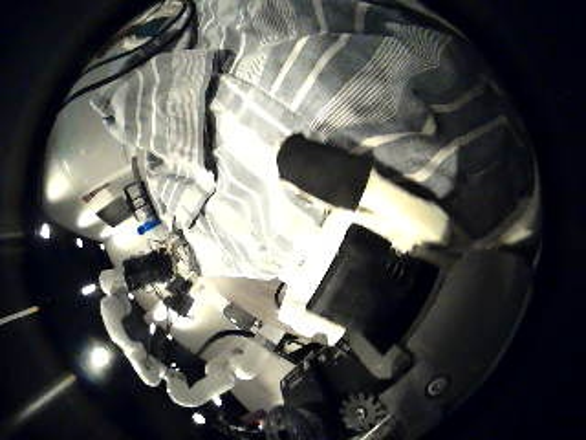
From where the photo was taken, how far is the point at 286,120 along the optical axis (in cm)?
6.3

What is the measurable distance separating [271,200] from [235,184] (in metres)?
0.037

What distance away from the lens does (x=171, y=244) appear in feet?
1.032

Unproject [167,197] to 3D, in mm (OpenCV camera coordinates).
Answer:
(-130, -21, 118)

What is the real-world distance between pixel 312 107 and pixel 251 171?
56mm

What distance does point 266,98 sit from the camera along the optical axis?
0.060 metres

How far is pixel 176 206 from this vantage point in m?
0.119

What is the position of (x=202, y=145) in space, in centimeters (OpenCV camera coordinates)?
(-6.0, -4.9, 8.0)

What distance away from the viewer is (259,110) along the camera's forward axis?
66mm

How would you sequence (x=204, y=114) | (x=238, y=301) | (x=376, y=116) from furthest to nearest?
(x=238, y=301) → (x=204, y=114) → (x=376, y=116)

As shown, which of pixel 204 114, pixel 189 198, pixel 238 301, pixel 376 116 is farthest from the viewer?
pixel 238 301

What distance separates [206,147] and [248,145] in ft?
0.122

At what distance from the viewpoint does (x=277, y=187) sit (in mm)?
87

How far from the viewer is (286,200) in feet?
0.290

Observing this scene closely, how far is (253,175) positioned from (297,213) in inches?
1.59

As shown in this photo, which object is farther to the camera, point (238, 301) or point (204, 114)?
point (238, 301)

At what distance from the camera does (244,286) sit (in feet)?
0.950

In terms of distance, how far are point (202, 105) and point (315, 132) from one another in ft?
0.239

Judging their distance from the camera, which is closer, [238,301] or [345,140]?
[345,140]

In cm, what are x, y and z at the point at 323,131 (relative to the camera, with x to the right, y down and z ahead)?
(1.7, -4.2, 6.0)

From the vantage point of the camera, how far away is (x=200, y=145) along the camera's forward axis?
3.12 inches

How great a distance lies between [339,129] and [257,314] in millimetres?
521

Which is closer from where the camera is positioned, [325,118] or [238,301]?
[325,118]
